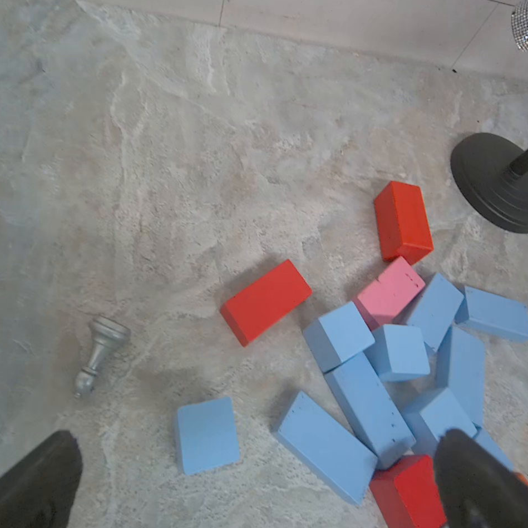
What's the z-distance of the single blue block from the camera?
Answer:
~18.7 centimeters.
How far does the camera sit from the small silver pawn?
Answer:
~20.7 centimeters.
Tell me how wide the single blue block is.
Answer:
~2.9 centimeters.
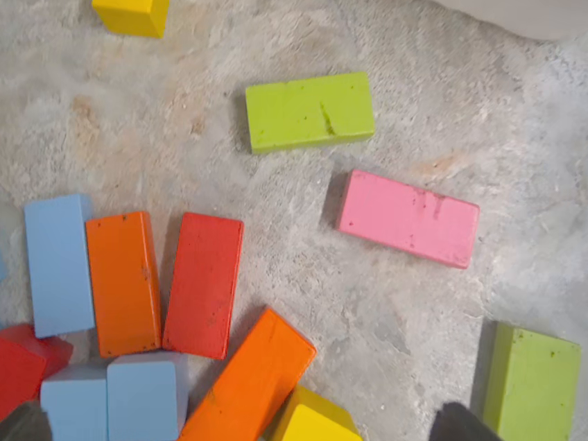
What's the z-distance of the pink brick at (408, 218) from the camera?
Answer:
~21.0 centimeters.
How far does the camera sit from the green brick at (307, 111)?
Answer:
~22.0 centimeters.
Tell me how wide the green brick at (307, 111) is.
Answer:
~3.0 centimeters.
